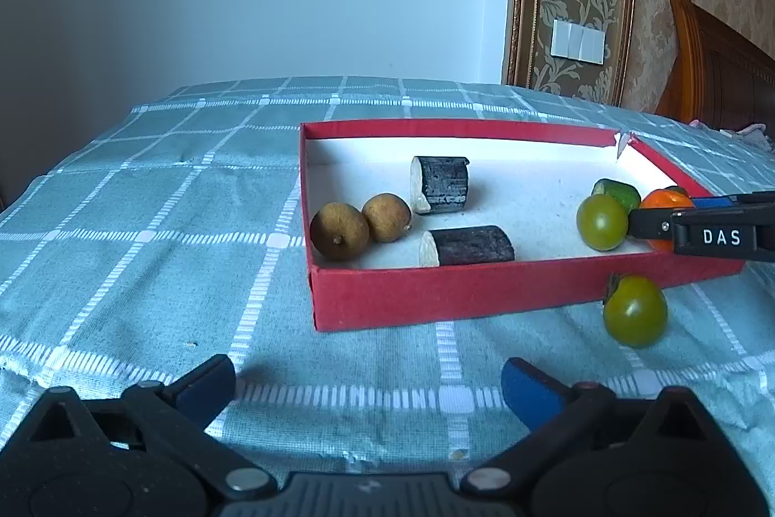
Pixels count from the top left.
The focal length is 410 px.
**Question:** How far should the jaws open to grab the brown kiwi-like fruit at <339, 228>?
(a) 29 millimeters (b) 198 millimeters (c) 104 millimeters (d) 54 millimeters
**Answer:** (a)

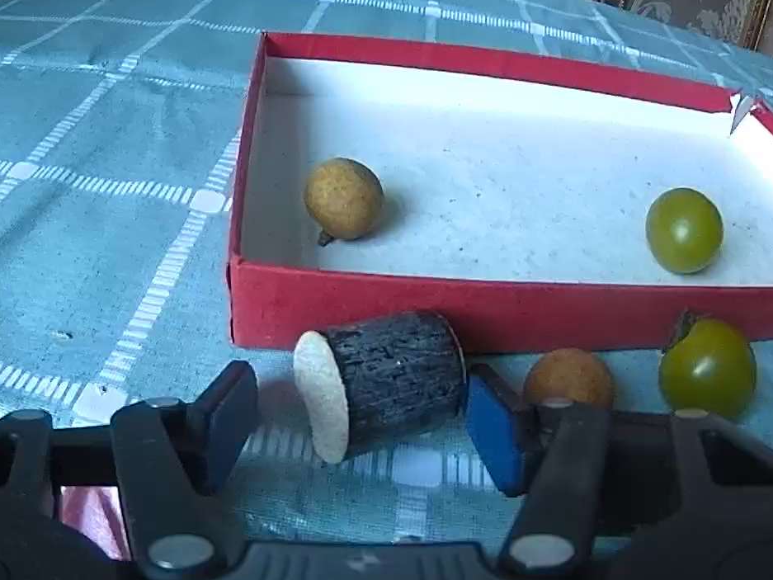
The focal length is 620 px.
**Question:** How far should the jaws open to grab the dark cut cylinder?
(a) 40 millimeters (b) 11 millimeters (c) 5 millimeters (d) 21 millimeters
**Answer:** (a)

